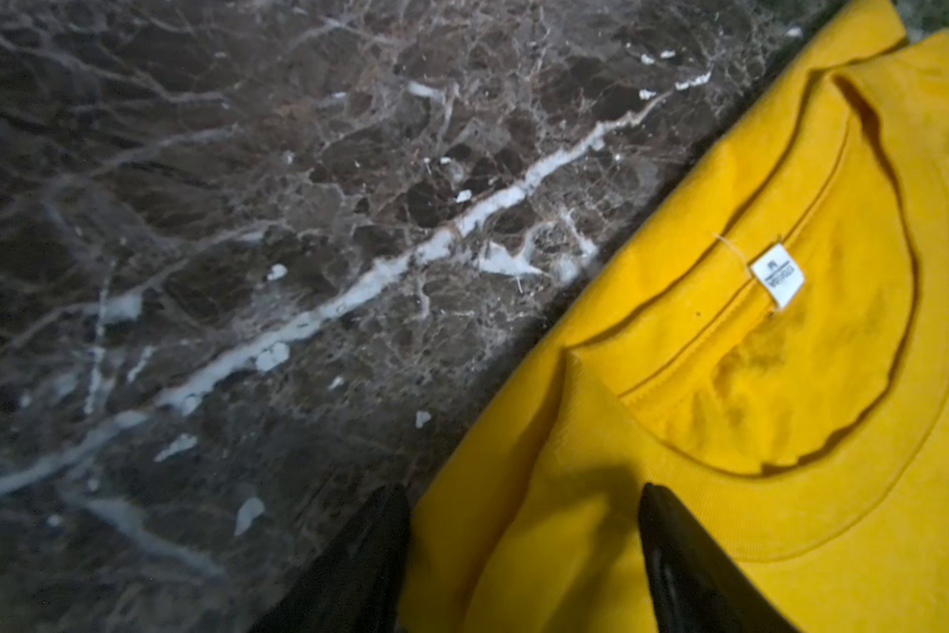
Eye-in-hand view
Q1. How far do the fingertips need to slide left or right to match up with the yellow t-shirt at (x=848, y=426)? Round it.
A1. right: 0.10 m

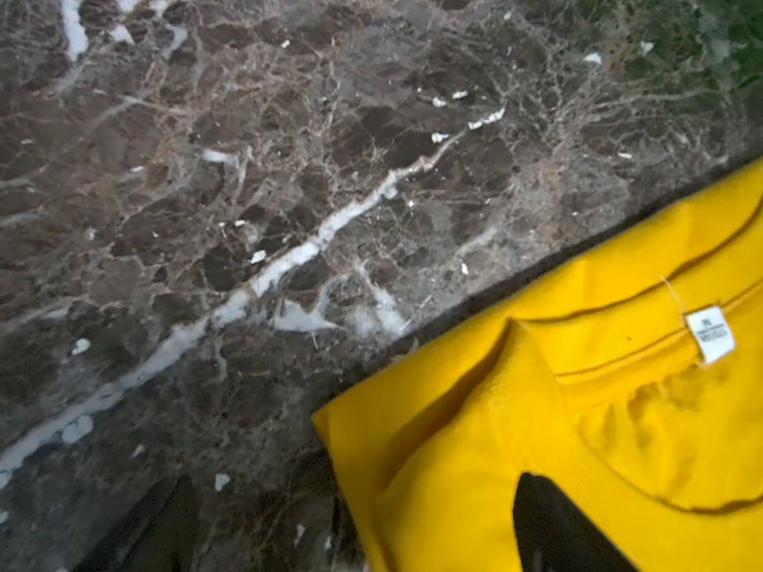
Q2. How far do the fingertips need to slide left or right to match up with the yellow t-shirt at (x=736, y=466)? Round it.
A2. right: 0.13 m

